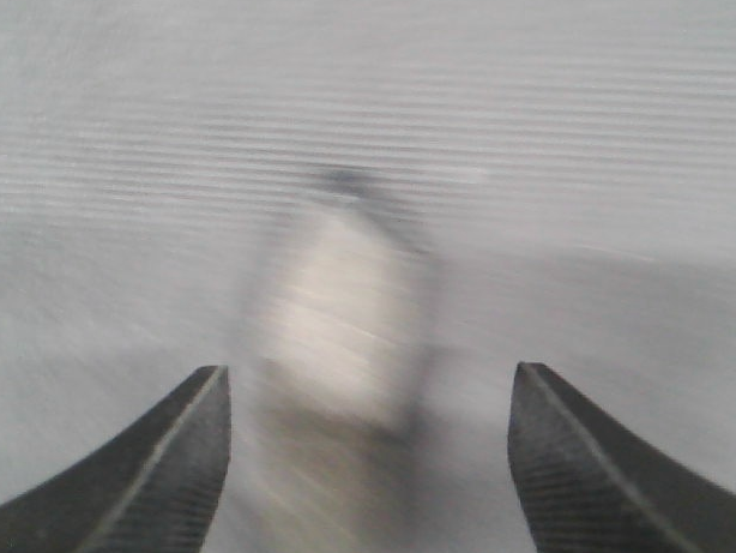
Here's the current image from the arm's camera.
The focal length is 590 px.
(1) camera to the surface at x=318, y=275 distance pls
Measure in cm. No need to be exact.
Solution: 16
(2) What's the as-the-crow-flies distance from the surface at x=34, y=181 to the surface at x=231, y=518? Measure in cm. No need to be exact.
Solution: 11
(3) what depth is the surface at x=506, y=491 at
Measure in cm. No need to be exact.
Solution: 16
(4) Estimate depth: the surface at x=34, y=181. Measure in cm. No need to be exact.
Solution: 17
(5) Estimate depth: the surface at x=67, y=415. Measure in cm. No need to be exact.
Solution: 17
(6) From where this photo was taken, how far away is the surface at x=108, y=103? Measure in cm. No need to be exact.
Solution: 17
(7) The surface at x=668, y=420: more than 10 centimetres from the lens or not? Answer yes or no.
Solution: Yes
